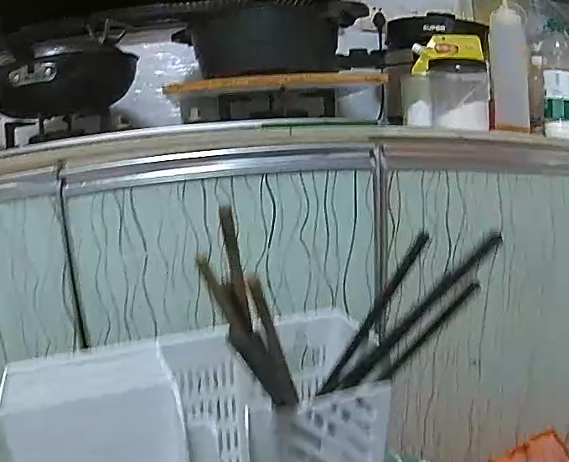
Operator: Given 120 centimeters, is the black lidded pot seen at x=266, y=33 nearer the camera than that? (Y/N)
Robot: Y
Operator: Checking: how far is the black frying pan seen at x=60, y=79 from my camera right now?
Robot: 83.2 centimeters
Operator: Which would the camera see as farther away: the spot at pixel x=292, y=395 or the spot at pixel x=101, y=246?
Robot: the spot at pixel x=101, y=246
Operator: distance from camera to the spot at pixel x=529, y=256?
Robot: 78.5 centimeters
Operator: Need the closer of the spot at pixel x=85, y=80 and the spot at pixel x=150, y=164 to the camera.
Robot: the spot at pixel x=150, y=164
